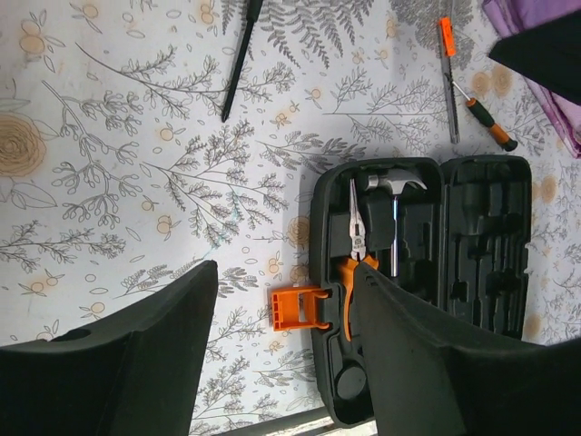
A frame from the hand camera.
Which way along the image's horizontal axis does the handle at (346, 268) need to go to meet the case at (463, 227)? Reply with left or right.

Right.

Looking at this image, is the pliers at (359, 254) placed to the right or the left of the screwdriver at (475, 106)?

Left.

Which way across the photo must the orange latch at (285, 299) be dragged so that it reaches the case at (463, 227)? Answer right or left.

Right.

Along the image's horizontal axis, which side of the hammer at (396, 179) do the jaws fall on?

Left.

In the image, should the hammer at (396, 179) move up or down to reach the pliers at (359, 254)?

Down.

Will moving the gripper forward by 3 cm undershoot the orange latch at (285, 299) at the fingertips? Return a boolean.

True

